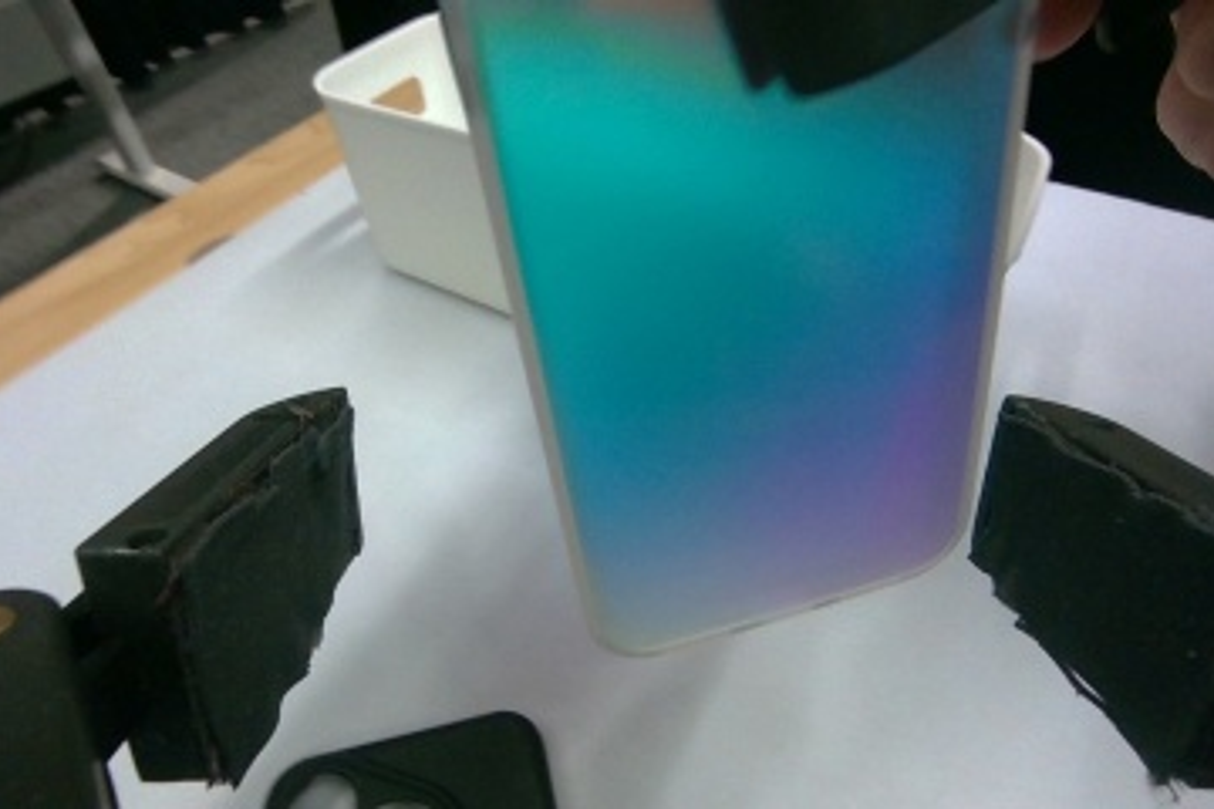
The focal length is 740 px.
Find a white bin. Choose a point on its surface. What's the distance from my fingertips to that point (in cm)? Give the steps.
Where the fingertips would meet: pixel (662, 454), depth: about 11.4 cm
White bin: pixel (402, 210), depth: about 32.3 cm
Ahead = object depth - fingertip depth = 32.3 - 11.4 = 20.9 cm
Right of the fingertips: about -9.7 cm
Down from the fingertips: about -9.4 cm
Total distance = sqrt(ahead^2 + right^2 + down^2) = sqrt(20.9^2 + (-9.7)^2 + (-9.4)^2) = 24.9 cm
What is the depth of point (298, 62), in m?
2.08
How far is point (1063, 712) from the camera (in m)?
0.22
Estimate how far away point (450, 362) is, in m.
0.33
